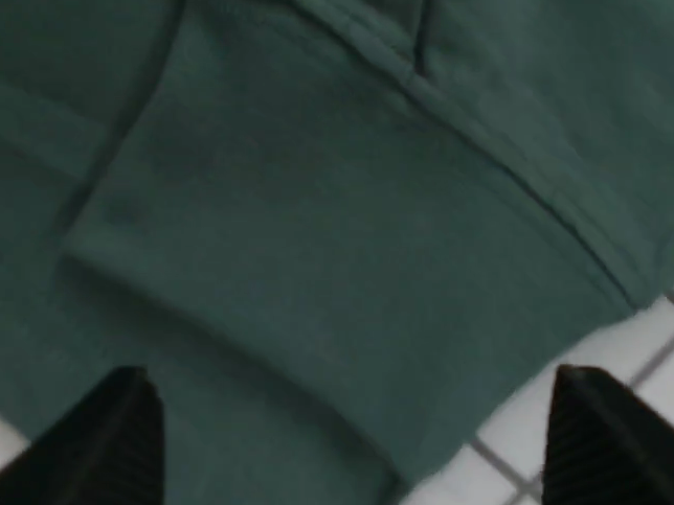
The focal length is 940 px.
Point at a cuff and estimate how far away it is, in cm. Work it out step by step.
Position in the image: (312, 272)
Edges: (147, 105), (542, 367)
Apparent size = sqrt((542 - 147)^2 + (367 - 105)^2) = 474 px
True size: about 9.4 cm
Depth = focal length * true size / apparent size = 940 * 9.4 / 474 = 18.6 cm
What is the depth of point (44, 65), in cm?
17.2
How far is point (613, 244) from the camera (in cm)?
18.7
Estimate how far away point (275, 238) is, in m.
0.184
